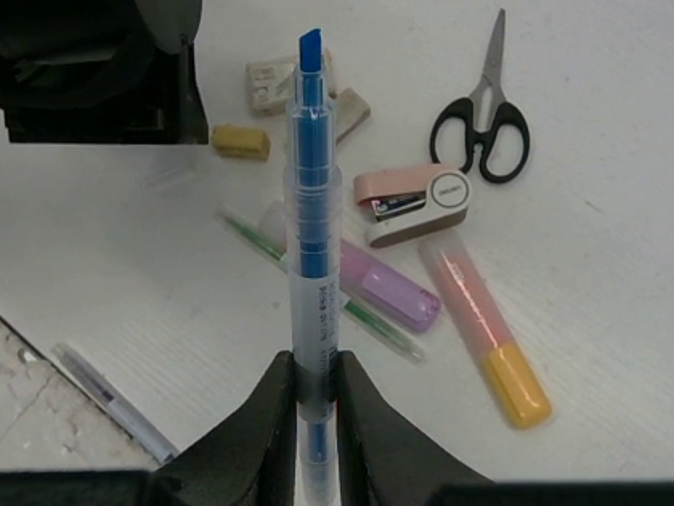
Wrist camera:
> what is distance of point (233, 482) to the camera
(Unit: mm) A rough figure will do.
75 millimetres.
> Is point (395, 53) more than 780 millimetres from where the picture was taken?
No.
> how far is it point (233, 482) to point (530, 66)
(Unit: mm) A rough figure will do.
376 millimetres.
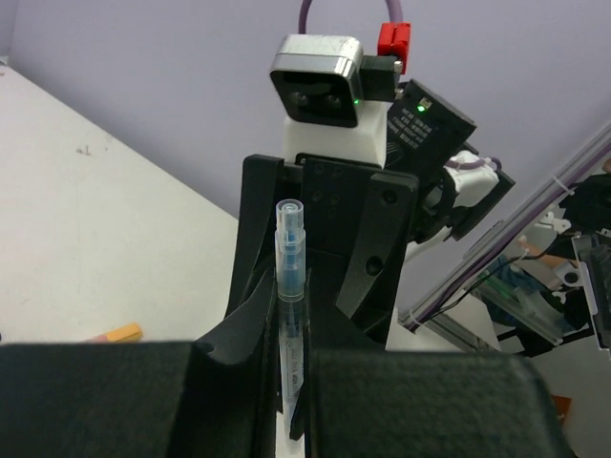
> what is distance of point (138, 29) to the camera
(Unit: mm) A rough figure will do.
699 millimetres.
> Is point (465, 95) more than 1500 millimetres from where the picture was taken?
No.
> how far is it point (138, 29) to point (425, 47)
(Unit: mm) A rough figure will do.
530 millimetres.
